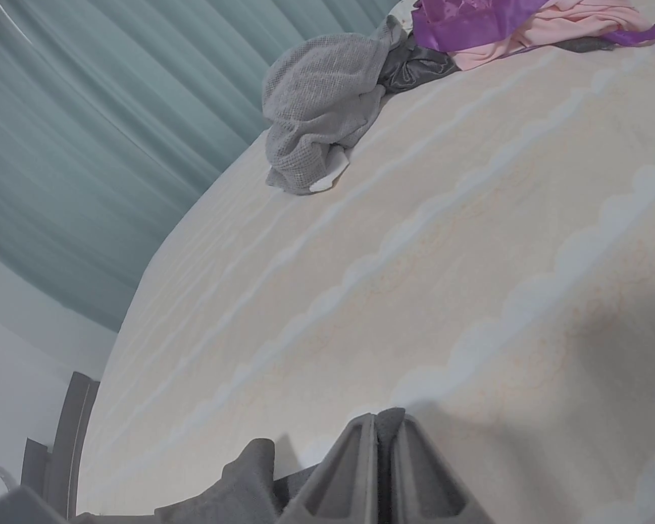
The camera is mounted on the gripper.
Find which of the spot at (510,70) and the spot at (368,98) lies farther from the camera. the spot at (368,98)
farther from camera: the spot at (329,246) or the spot at (155,410)? the spot at (155,410)
Compute the depth of the spot at (321,129) in camera coordinates. I need it in centimetres. 25.3 centimetres
Work out which of the spot at (404,202) and the spot at (495,217) is closer to the camera. the spot at (495,217)
